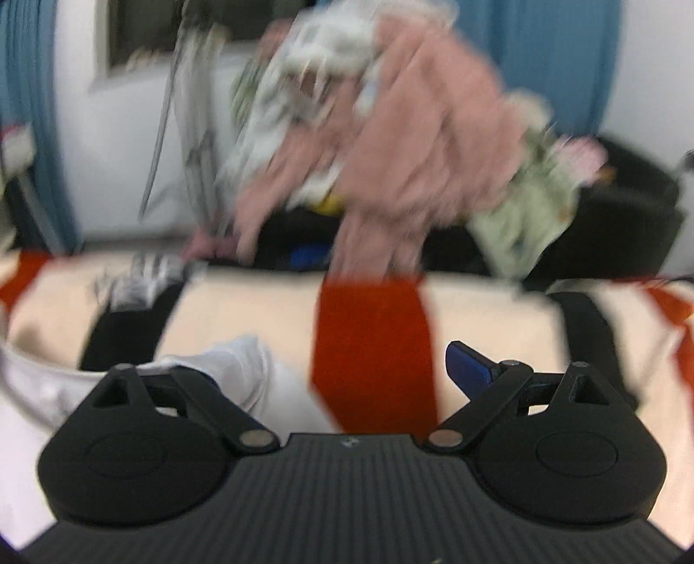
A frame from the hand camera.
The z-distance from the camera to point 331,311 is 246 millimeters.
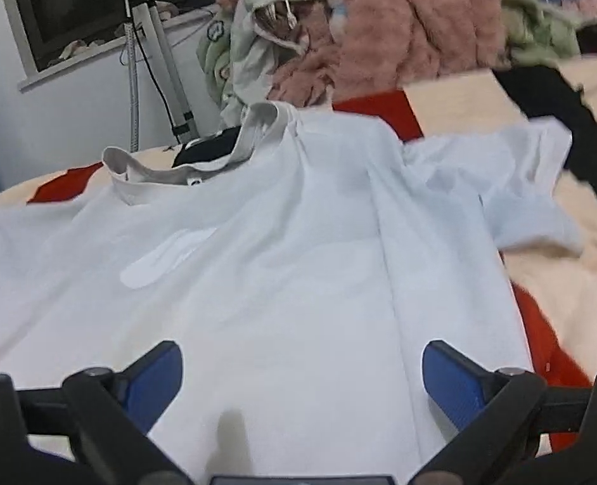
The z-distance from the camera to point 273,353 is 222 millimeters.
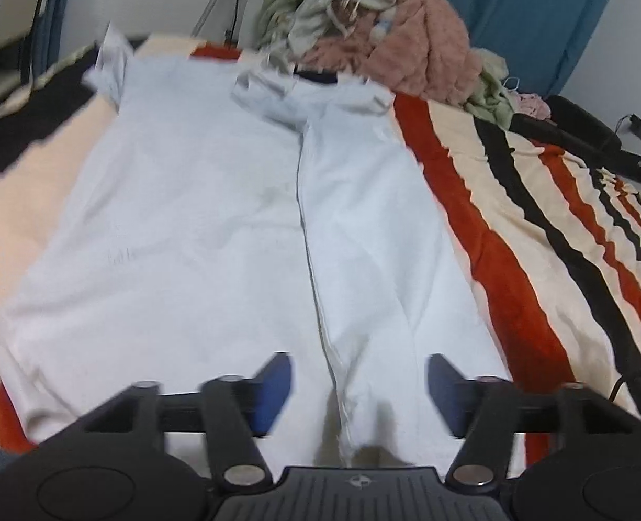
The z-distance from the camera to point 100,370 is 206 millimeters.
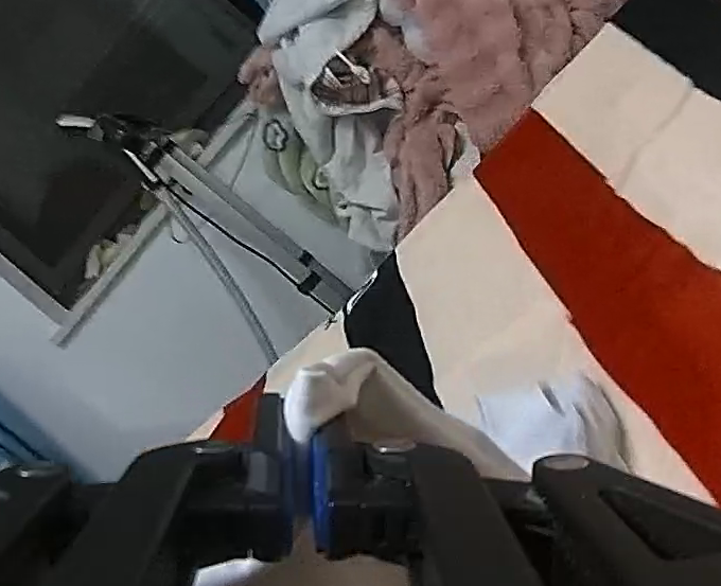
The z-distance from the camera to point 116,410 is 2060 millimeters.
